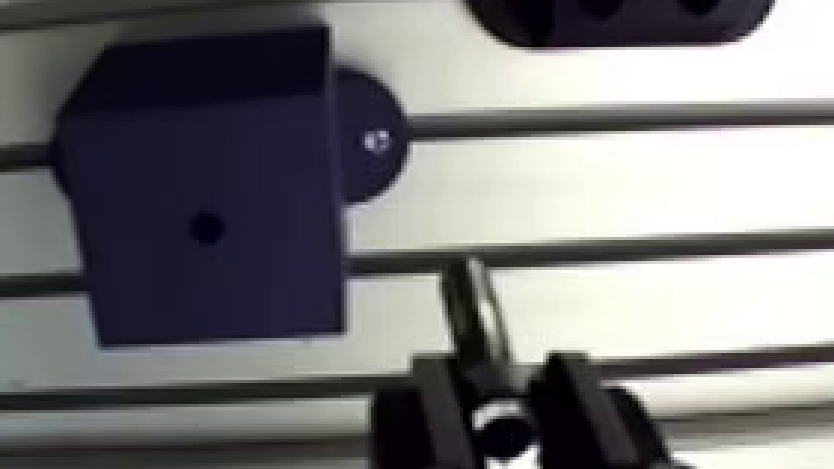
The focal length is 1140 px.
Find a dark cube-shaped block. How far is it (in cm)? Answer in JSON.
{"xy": [200, 164], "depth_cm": 30.9}
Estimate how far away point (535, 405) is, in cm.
17.7
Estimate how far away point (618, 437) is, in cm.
14.9
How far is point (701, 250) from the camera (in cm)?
39.7
